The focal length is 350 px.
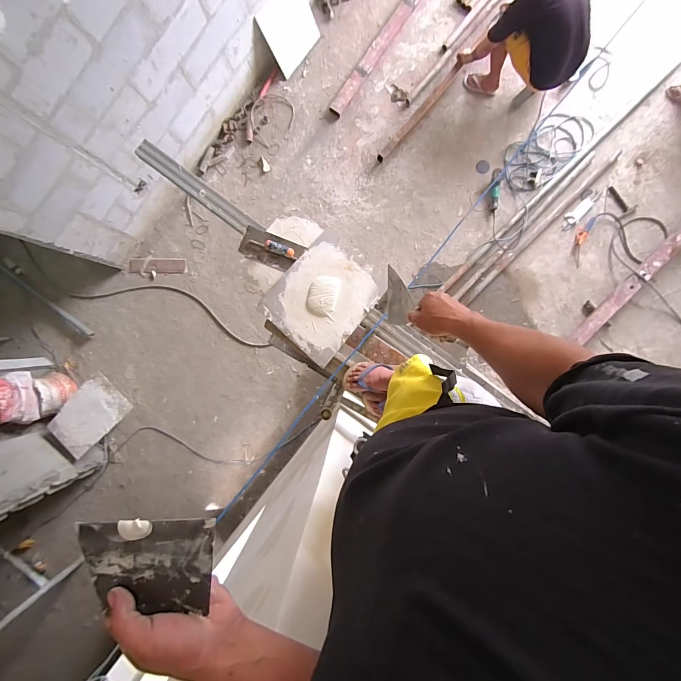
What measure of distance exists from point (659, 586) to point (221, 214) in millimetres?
1609

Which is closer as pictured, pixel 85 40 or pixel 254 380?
pixel 85 40

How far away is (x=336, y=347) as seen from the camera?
140.2cm

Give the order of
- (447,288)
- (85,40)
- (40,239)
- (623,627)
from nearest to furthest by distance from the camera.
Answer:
(623,627) → (85,40) → (40,239) → (447,288)

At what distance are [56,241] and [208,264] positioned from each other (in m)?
0.930

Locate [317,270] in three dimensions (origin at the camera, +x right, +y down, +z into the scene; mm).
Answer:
(-93, -285, 1402)

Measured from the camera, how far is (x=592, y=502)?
15.1 centimetres

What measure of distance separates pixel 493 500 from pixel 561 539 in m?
0.038

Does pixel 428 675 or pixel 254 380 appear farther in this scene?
pixel 254 380

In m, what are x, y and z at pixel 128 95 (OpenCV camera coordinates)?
(-1.219, -1.408, 1.981)

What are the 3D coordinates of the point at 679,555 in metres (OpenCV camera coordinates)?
(0.119, 0.076, 0.122)

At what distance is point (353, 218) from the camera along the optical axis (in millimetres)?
2732

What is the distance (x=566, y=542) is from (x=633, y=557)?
0.074 feet

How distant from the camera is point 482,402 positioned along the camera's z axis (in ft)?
1.761

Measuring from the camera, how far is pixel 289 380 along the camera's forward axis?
2.685 metres

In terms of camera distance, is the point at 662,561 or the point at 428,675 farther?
the point at 428,675

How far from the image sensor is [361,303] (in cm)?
139.7

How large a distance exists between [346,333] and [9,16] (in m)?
1.858

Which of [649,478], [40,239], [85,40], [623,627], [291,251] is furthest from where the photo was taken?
[40,239]

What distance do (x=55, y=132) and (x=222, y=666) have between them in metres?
2.429

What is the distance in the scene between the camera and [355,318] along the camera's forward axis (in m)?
1.402

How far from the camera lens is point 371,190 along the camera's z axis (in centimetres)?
272.0

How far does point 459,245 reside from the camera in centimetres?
263.5
